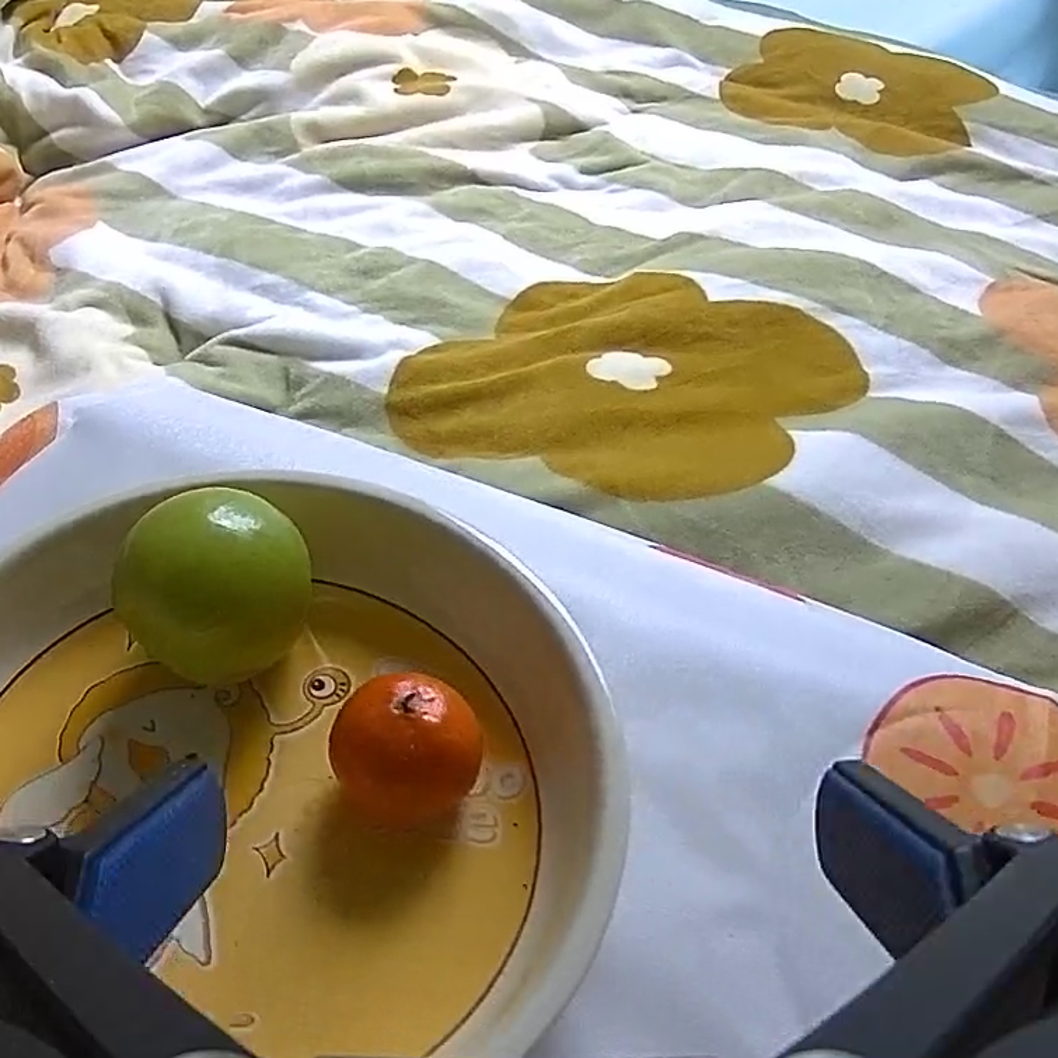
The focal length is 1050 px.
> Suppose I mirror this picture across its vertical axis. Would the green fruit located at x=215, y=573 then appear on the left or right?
Right
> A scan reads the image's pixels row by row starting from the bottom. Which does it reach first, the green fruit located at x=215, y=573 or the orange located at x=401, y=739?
The orange
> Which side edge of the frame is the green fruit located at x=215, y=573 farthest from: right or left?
Right
